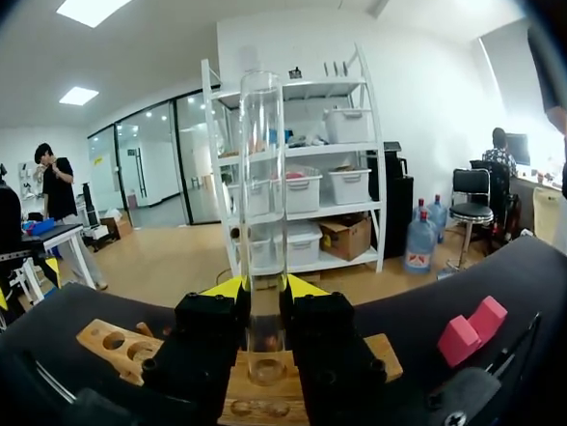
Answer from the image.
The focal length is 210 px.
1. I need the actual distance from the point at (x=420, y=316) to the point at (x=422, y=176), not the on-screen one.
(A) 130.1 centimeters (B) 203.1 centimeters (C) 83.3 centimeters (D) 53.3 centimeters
B
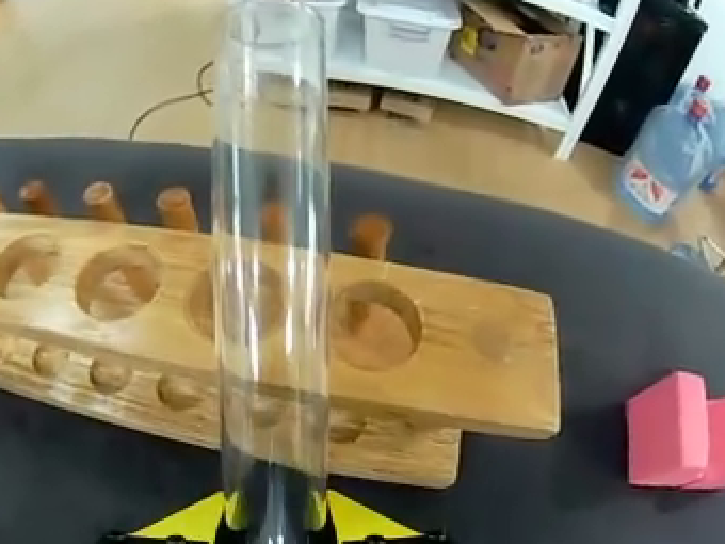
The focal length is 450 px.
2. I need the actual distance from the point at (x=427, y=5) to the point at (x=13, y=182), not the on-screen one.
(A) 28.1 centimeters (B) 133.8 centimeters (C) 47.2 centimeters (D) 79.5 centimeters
B
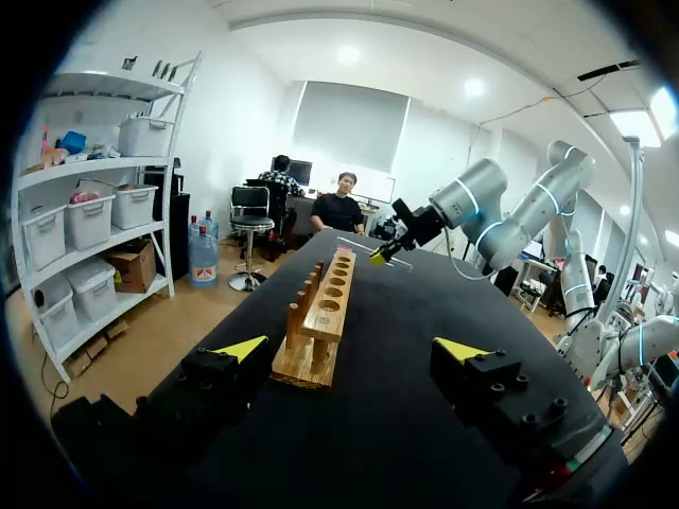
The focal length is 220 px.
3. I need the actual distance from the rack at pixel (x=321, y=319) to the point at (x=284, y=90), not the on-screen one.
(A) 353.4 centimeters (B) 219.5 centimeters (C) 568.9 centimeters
A
